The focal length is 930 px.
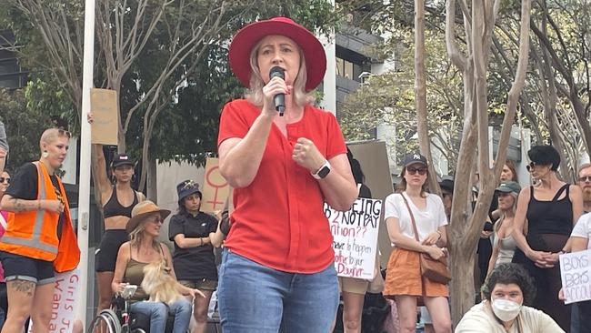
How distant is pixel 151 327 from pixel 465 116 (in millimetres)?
3485

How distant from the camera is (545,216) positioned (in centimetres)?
791

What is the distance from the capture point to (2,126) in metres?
6.54

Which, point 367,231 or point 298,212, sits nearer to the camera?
point 298,212

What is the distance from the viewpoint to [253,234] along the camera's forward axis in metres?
3.44

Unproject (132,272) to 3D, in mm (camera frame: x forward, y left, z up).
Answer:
(8883, 1564, -1015)

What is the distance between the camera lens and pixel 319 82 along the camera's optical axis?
12.6 feet

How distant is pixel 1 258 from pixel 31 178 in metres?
0.63

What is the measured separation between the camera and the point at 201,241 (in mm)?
9477

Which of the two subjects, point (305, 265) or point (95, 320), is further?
point (95, 320)

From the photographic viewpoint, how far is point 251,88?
3.69 m

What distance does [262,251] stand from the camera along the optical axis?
341cm

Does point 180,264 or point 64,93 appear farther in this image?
point 64,93

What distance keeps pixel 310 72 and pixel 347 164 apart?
406 mm

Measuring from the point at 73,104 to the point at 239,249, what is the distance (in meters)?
15.6

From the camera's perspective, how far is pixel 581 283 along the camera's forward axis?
286 inches

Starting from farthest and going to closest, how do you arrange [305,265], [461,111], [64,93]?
[461,111], [64,93], [305,265]

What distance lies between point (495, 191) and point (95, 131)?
161 inches

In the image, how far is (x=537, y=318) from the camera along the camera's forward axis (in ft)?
19.4

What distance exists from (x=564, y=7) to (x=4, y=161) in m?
14.1

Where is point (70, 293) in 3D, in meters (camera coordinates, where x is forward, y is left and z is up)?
(7.26, 1.76, -0.99)

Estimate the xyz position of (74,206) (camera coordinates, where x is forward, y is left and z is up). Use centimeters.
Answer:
(2445, 584, -104)

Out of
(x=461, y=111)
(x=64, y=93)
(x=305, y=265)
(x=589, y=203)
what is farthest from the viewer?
(x=461, y=111)
